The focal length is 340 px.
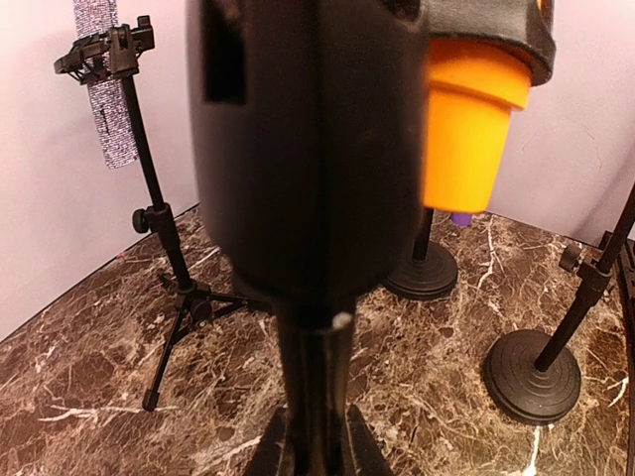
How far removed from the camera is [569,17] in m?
0.34

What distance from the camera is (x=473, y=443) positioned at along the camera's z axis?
0.772ft

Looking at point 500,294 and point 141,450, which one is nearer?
point 141,450

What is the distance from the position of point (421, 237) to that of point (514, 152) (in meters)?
0.31

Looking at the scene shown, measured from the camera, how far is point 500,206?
0.59 metres

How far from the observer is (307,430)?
61mm

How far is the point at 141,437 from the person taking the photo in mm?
252

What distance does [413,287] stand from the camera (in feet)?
1.26

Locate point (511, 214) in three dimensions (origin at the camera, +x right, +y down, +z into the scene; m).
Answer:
(0.394, -0.048, 0.584)

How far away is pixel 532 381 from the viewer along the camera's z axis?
0.26m

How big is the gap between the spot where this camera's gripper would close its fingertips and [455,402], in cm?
24.5

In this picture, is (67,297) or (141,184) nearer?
(67,297)

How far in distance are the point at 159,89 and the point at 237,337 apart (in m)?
0.41

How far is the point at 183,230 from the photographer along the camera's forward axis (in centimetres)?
53.4

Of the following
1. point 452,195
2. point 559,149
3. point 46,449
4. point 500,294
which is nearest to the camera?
point 452,195

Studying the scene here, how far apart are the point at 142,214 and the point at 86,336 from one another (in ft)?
0.69

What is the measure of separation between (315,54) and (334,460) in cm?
7.5

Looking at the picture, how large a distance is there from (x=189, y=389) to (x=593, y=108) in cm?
69.8

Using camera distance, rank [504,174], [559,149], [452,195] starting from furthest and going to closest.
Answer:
[504,174] → [559,149] → [452,195]

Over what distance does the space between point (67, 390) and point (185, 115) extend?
1.523 ft

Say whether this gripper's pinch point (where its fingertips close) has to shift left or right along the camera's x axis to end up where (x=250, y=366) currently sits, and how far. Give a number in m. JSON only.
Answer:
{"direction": "left", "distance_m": 0.061}

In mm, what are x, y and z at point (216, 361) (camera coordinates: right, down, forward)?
(-95, 126, 327)

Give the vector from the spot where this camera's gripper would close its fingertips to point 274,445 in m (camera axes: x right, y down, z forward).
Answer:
(-0.010, -0.010, -0.029)

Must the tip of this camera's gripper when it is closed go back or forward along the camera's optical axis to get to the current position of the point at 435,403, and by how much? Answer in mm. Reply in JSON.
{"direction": "forward", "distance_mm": 182}

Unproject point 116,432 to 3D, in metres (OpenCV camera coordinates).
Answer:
(-0.184, 0.185, 0.253)

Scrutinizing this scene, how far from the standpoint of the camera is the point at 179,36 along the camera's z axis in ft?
1.55

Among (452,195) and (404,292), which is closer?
(452,195)
